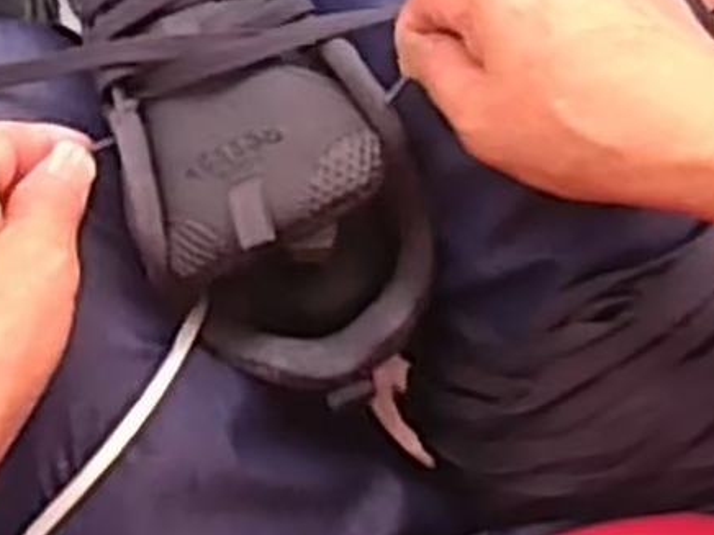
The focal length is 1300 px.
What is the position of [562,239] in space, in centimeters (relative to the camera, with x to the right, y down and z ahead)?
(6.7, -0.9, 42.2)

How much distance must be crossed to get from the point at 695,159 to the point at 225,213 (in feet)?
0.518

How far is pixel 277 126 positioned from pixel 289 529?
0.463ft

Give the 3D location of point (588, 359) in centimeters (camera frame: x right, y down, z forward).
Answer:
(7.4, 2.9, 41.7)

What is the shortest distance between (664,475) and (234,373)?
14.7 cm

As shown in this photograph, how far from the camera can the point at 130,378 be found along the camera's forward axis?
441mm

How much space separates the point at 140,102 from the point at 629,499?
20.4 centimetres

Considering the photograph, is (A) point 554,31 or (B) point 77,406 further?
(B) point 77,406

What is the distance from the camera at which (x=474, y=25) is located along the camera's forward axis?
358mm

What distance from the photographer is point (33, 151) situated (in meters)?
0.406

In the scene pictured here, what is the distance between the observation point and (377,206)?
1.519 ft

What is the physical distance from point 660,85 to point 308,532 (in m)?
0.214

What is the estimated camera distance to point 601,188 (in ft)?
1.099

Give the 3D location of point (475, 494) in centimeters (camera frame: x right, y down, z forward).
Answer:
(4.4, 8.2, 48.7)

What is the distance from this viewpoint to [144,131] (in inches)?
16.61

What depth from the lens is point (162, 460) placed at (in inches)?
17.29

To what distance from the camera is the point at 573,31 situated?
1.120ft

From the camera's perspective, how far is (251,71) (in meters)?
0.416

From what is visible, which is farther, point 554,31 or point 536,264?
point 536,264

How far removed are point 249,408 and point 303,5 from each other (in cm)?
13.7
